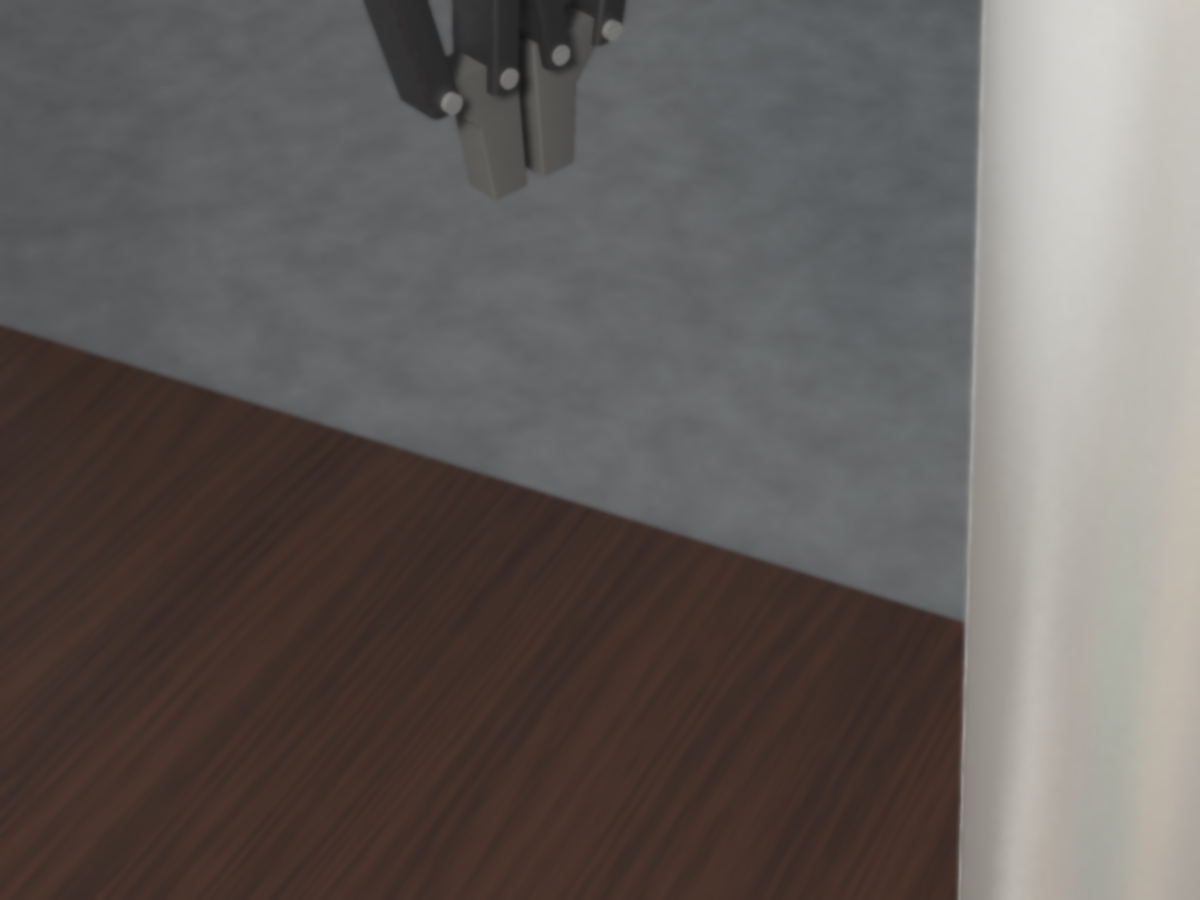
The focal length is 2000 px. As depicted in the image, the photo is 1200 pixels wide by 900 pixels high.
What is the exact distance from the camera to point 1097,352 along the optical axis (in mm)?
126

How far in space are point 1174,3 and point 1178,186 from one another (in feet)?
0.035

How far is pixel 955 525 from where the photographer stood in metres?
1.936

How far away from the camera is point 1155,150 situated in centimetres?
11.7

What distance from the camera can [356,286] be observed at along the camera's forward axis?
7.564 feet

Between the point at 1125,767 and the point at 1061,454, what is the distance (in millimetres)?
24

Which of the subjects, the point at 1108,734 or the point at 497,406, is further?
the point at 497,406

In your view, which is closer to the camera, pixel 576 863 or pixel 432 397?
pixel 576 863

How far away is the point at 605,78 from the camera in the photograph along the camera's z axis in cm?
268.6

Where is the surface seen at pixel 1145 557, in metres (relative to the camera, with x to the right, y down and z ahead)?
(0.035, 0.007, 0.129)

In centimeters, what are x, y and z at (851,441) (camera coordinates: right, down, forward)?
(25.7, -0.9, 204.5)

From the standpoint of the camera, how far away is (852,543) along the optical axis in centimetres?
192.0

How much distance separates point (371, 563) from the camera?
75.8 cm

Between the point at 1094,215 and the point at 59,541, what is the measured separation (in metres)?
0.698

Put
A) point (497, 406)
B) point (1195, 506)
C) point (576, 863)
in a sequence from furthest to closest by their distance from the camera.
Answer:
point (497, 406) > point (576, 863) > point (1195, 506)

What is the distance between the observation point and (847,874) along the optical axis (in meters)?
0.632

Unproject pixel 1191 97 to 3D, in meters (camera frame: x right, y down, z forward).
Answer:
(0.034, -0.020, 0.113)

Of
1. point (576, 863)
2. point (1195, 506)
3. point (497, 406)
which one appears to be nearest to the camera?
point (1195, 506)

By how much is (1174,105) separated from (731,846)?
1.800ft

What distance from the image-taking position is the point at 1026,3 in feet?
0.398

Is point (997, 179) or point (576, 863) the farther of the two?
point (576, 863)

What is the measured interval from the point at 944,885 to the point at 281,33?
238.2 cm

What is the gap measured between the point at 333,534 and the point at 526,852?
179mm
